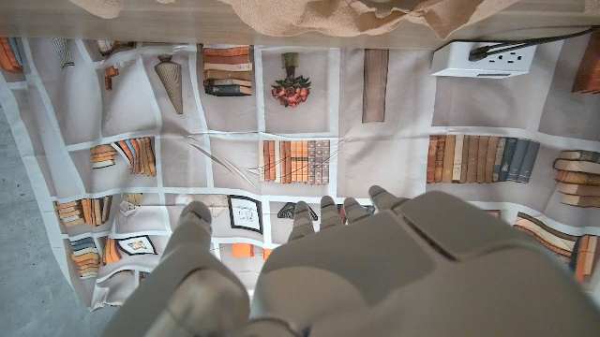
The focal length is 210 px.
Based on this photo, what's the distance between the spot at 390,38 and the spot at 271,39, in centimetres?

24cm

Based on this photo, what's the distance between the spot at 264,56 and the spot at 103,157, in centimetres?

59cm

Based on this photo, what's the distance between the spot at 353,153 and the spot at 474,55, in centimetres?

27cm

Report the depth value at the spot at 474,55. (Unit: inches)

14in

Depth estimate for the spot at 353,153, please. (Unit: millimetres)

516mm

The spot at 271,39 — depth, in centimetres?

46cm

